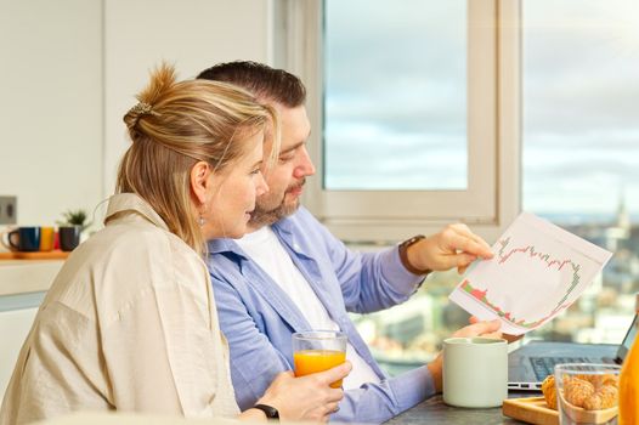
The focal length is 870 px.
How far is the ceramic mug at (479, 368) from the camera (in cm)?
146.9
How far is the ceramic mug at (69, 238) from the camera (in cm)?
274.4
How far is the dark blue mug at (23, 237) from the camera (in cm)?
267.2
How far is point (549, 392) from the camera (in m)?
1.37
